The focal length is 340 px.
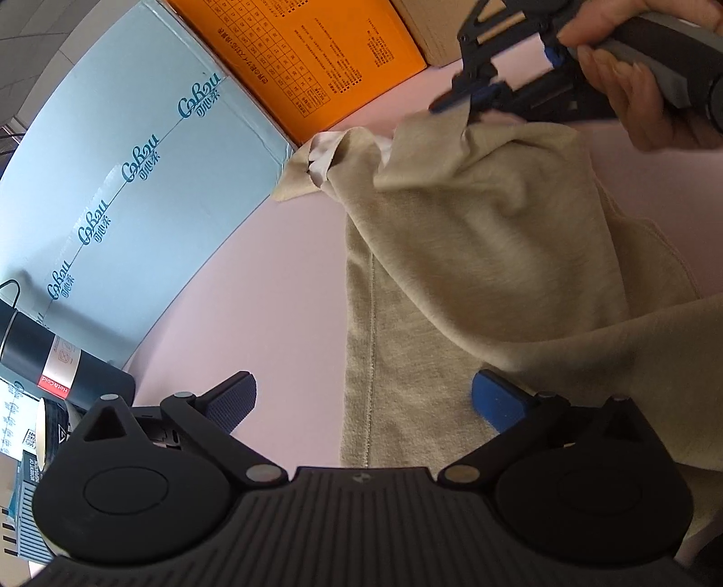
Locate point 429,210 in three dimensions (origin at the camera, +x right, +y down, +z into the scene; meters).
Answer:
(0.045, -0.064, 0.234)

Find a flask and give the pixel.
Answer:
(59, 366)

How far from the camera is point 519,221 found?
0.192 m

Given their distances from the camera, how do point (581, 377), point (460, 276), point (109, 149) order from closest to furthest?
point (581, 377), point (460, 276), point (109, 149)

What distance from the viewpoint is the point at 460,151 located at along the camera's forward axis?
0.221 m

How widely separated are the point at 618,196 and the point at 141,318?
537mm

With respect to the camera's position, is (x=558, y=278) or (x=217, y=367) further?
(x=217, y=367)

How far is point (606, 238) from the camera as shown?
0.152 metres

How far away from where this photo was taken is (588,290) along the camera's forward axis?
152mm

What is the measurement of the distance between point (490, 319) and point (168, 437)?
0.518 ft

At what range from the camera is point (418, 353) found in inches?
7.68

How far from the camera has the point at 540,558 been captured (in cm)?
3.6

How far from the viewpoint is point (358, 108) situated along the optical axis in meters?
0.441

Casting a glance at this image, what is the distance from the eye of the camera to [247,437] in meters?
0.226

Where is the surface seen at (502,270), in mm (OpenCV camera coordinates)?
(79, -17, 186)

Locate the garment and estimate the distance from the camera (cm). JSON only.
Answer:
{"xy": [475, 271], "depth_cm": 19.5}

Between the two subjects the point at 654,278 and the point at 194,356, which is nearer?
the point at 654,278

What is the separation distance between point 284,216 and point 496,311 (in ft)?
0.855

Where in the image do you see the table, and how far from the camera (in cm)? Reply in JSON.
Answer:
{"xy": [271, 280], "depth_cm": 30.6}

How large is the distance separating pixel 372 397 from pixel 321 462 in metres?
0.052
